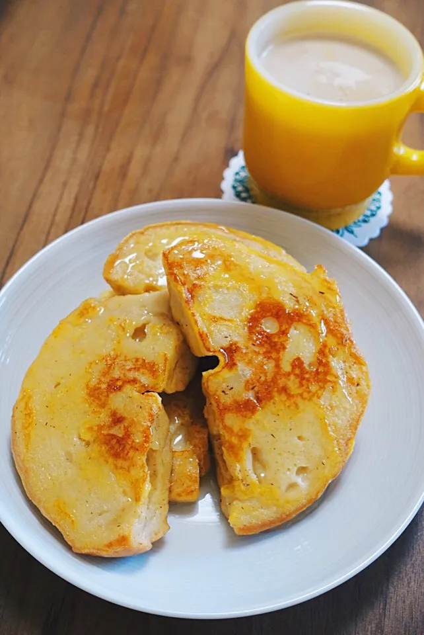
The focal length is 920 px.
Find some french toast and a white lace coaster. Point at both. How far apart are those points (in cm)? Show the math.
French toast: at (269, 374), depth ≈ 40.3 cm
White lace coaster: at (349, 232), depth ≈ 51.3 cm
Difference in the image plane ≈ 8.9 cm
Depth difference = 51.3 − 40.3 = 11.0 cm
Total distance = √(difference in the image plane² + depth difference²) = √(8.9² + 11.0²) = 14.1 cm
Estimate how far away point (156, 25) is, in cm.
63.7
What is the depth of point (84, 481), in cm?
39.0
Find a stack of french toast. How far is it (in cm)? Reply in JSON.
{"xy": [170, 409], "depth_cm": 42.3}
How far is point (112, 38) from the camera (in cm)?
62.4
